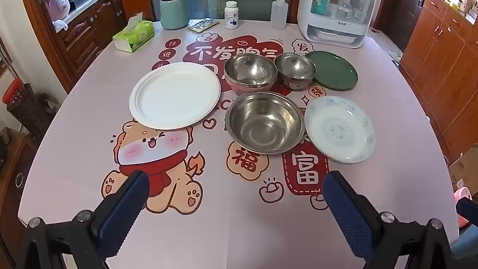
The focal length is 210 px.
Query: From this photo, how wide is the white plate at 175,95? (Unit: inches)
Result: 9.0 in
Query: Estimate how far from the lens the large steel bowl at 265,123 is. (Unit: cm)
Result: 44.2 cm
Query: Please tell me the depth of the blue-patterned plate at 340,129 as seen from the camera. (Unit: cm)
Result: 42.2 cm
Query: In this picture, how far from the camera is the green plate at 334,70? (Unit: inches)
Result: 22.3 in
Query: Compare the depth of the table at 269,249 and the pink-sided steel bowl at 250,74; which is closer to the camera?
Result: The table
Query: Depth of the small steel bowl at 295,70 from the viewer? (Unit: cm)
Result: 51.3 cm
